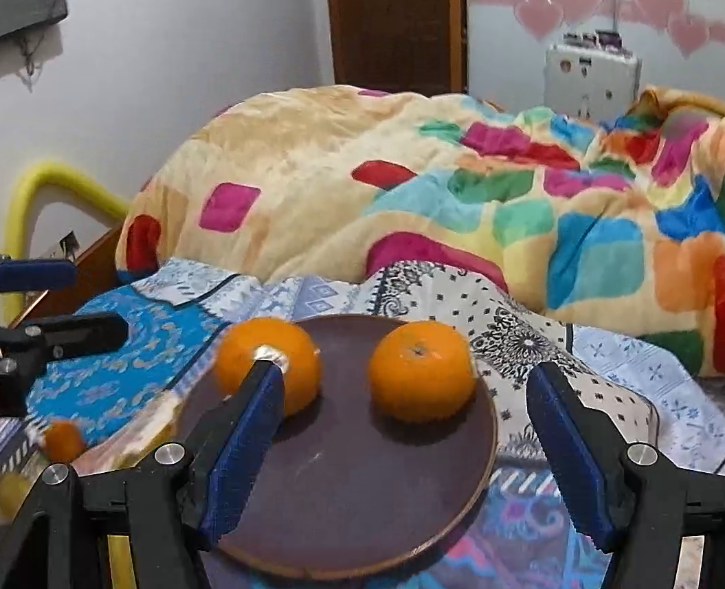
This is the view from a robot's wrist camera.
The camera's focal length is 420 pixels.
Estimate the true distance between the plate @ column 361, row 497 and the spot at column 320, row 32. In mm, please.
2861 millimetres
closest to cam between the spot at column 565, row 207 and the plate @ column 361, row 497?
the plate @ column 361, row 497
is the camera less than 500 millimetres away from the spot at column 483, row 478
yes
